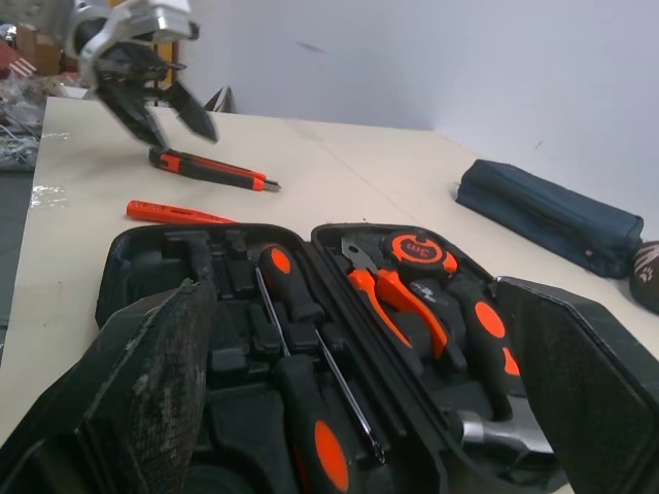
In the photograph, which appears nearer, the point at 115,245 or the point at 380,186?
the point at 115,245

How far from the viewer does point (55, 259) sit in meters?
0.292

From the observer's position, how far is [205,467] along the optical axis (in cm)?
17.6

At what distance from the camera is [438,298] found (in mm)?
312

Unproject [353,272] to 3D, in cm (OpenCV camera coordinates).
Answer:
(1.9, 1.9, 31.5)

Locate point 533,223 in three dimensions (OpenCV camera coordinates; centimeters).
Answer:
(27.0, -3.2, 53.0)

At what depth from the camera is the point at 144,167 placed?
45.4cm

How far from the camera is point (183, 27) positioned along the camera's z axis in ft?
1.079

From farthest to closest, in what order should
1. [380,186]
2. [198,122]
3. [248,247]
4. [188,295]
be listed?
[380,186], [198,122], [248,247], [188,295]

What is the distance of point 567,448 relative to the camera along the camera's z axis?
70mm

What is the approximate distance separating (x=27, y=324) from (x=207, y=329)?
0.698 ft

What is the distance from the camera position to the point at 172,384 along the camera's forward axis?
6.8cm

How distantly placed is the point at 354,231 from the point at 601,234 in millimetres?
320

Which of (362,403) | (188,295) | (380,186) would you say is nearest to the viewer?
(188,295)

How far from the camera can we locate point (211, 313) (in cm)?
9.8

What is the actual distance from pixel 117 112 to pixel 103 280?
0.694 feet

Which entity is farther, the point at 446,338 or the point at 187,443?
the point at 446,338

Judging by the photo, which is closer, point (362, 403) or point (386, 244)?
point (362, 403)

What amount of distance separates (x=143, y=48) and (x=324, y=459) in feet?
1.199

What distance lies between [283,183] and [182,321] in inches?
17.37

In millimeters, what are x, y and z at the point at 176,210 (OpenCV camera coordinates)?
(-141, -35, 374)

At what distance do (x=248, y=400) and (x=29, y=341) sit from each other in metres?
0.136

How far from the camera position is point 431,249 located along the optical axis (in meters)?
0.368
